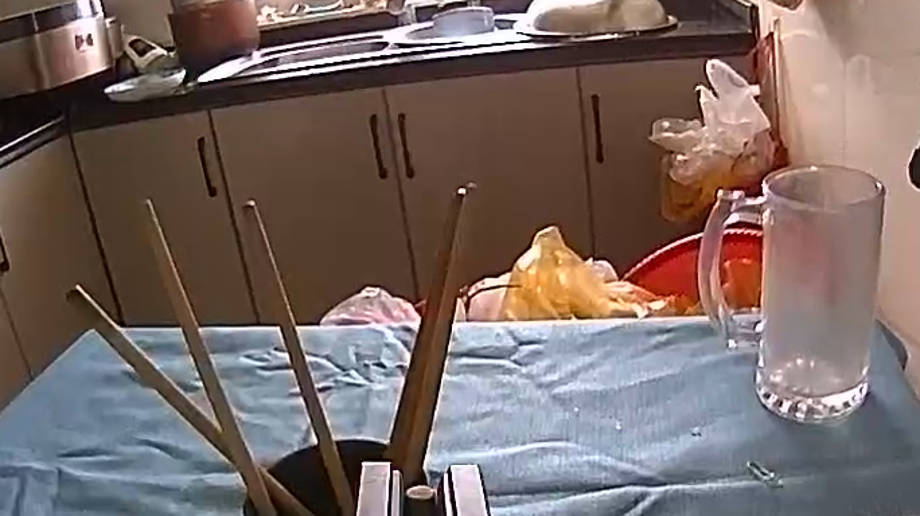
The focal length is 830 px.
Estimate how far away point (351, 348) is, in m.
0.677
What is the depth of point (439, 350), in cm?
35.8
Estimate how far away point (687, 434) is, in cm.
51.2
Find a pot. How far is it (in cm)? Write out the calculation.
Pixel: (214, 15)
Endpoints: (172, 34), (256, 13)
Apparent span = √((256 - 172)² + (34 - 13)²) = 87 px
Physical span ≈ 21.6 cm
Depth = focal length × physical span / apparent span = 830 × 21.6 / 87 = 206.1 cm
